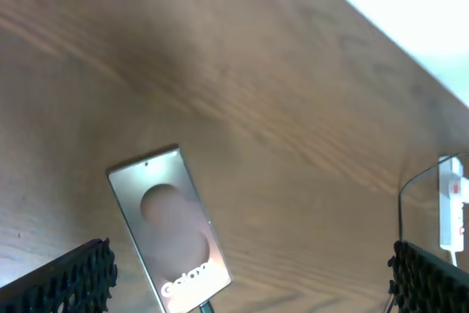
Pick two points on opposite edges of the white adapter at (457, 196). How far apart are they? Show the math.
Physical span ~ 20.6 cm
Edge pixels: (457, 157), (459, 251)
Span in pixels = sqrt((459 - 457)**2 + (251 - 157)**2) = 94 px
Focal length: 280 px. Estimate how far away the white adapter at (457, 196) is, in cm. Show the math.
Depth = focal length * physical span / span in pixels = 280 * 20.6 / 94 = 61.4 cm
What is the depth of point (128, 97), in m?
0.295
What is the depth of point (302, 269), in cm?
38.6
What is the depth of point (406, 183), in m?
0.563
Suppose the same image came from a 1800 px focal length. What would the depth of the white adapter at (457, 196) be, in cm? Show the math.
Depth = focal length * physical span / span in pixels = 1800 * 20.6 / 94 = 394.5 cm
